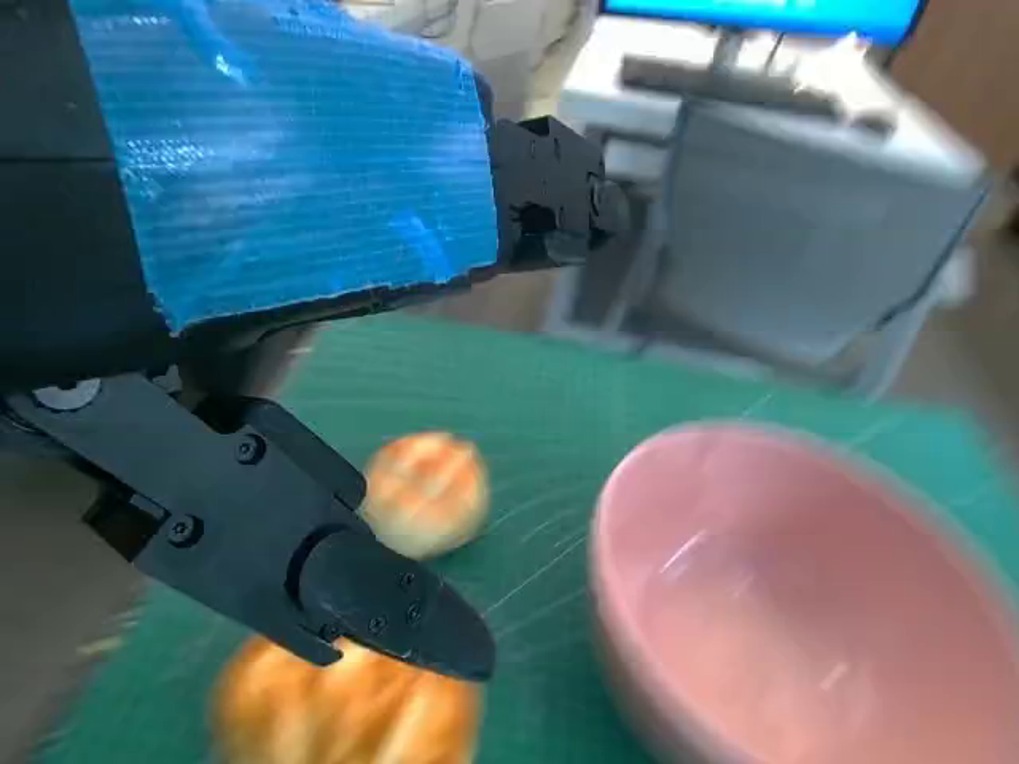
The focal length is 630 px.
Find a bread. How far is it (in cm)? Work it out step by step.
Location: (425, 505)
Edges: (425, 433), (425, 557)
Apparent size = 557 − 433 = 124 px
Actual size ≈ 7.5 cm
Distance from the camera = focal length × actual size ÷ apparent size = 630 × 7.5 ÷ 124 = 38.1 cm
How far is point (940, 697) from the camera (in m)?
0.29
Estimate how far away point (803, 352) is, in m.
1.10
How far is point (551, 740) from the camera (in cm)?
30.3
